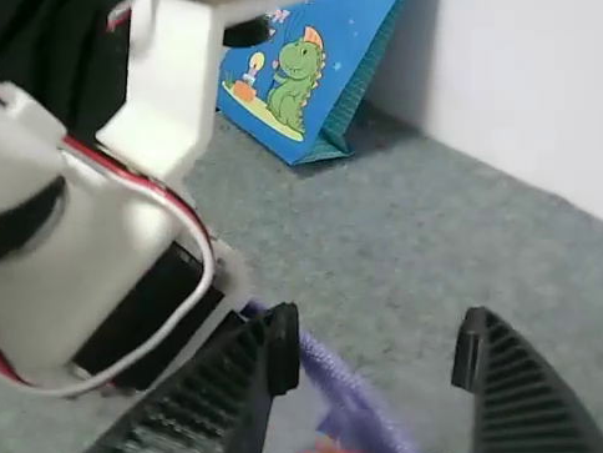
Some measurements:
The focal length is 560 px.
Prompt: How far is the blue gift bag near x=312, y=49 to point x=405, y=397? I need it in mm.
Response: ~372 mm

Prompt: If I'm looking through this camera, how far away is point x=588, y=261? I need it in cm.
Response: ~45.0 cm

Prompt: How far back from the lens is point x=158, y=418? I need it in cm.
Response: ~9.1 cm

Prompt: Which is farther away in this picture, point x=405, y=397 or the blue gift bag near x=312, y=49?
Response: the blue gift bag near x=312, y=49

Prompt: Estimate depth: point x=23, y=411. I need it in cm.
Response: ~37.8 cm

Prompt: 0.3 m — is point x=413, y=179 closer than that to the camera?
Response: no

